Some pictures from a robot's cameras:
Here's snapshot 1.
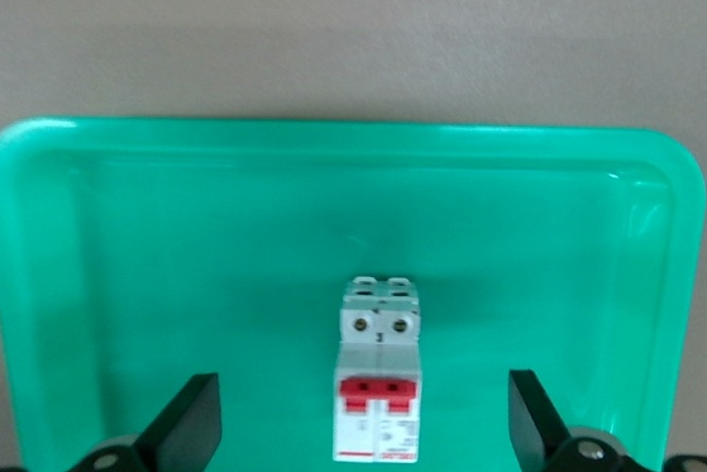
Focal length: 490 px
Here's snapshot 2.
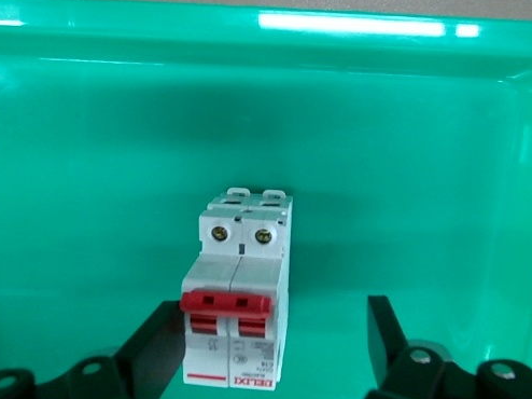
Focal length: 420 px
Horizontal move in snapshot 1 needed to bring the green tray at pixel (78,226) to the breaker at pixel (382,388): right.
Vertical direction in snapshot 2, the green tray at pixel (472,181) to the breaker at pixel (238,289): down.
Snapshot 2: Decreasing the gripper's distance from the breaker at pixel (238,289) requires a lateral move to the left.
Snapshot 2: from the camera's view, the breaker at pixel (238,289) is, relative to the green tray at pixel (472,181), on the left.
